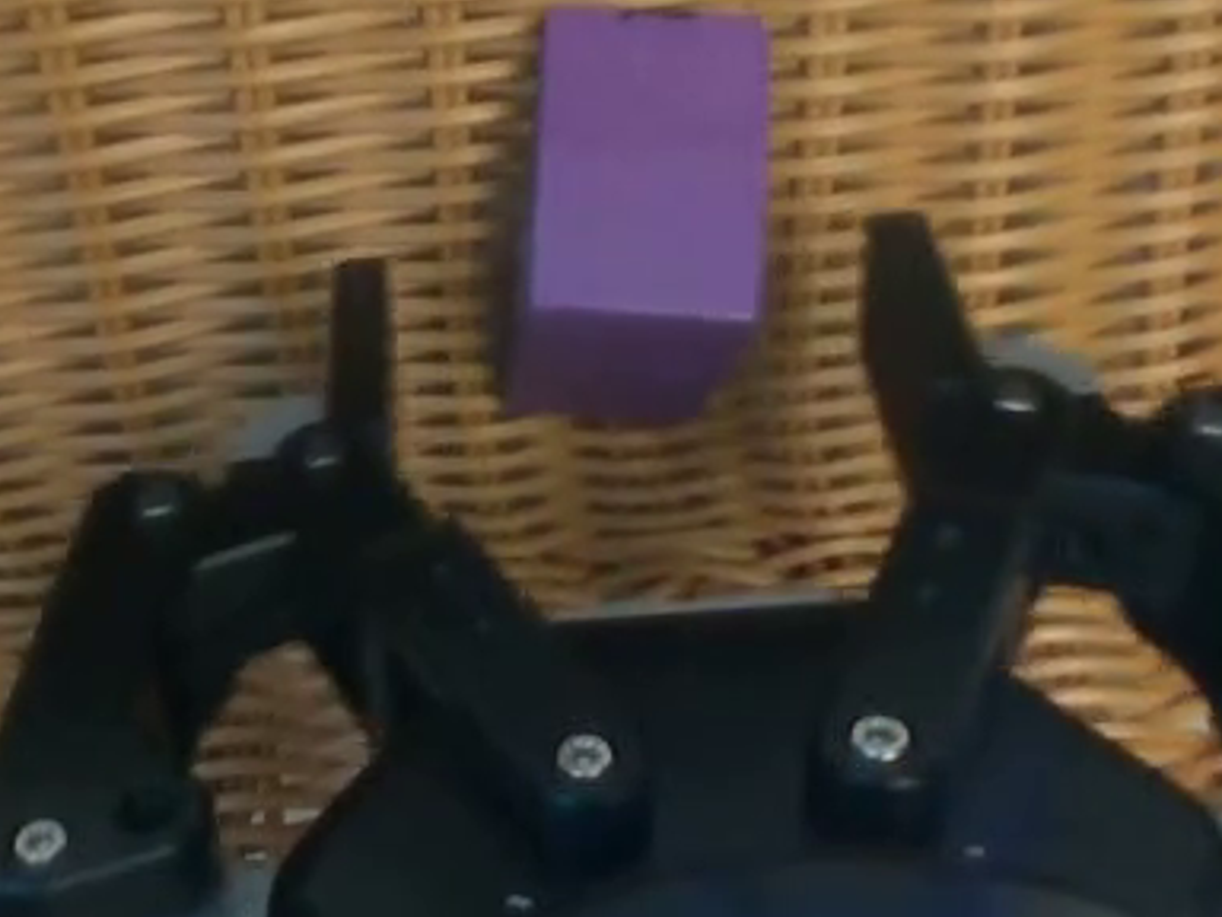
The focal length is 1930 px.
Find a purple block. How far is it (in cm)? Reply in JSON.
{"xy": [641, 208], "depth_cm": 25.4}
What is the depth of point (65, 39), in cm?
26.2
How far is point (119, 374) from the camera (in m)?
0.288
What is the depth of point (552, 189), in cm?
25.4
